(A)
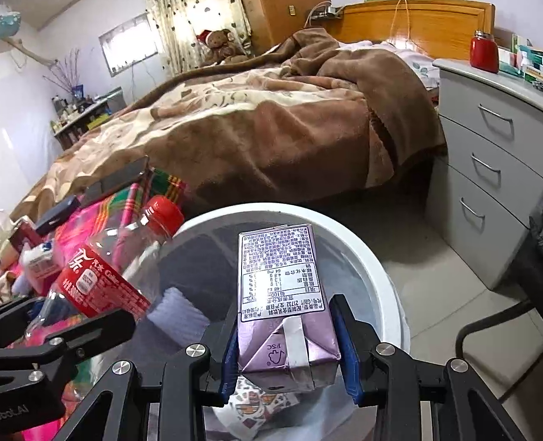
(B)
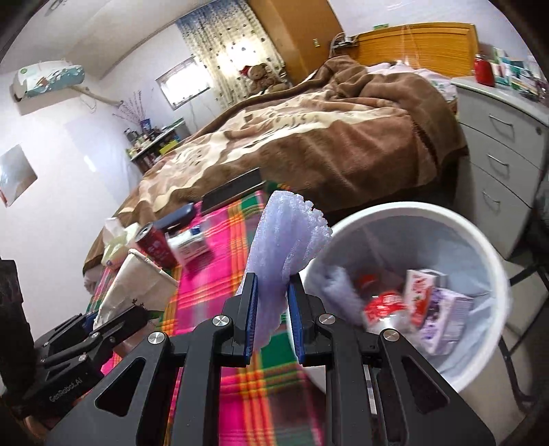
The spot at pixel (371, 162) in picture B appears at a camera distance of 54 centimetres.
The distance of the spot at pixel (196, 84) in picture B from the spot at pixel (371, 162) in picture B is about 248 centimetres.
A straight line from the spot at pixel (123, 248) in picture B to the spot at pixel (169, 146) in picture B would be 208 centimetres long.
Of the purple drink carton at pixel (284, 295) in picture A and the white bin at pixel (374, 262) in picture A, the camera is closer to the purple drink carton.
